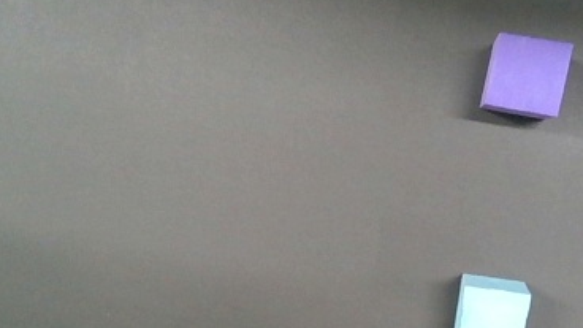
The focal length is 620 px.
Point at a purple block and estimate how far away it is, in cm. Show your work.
Pixel: (526, 73)
Edges: (487, 68), (564, 83)
Size in pixels = √((564 - 487)² + (83 - 68)²) = 78 px
Physical size ≈ 6.4 cm
Depth = focal length × physical size / size in pixels = 620 × 6.4 / 78 = 50.9 cm
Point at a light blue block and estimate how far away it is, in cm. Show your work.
Pixel: (491, 314)
Edges: (456, 312), (525, 323)
Size in pixels = √((525 - 456)² + (323 - 312)²) = 70 px
Physical size ≈ 6.0 cm
Depth = focal length × physical size / size in pixels = 620 × 6.0 / 70 = 53.1 cm
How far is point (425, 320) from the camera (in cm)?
60.8
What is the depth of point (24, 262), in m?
0.665
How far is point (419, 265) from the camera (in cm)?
60.2
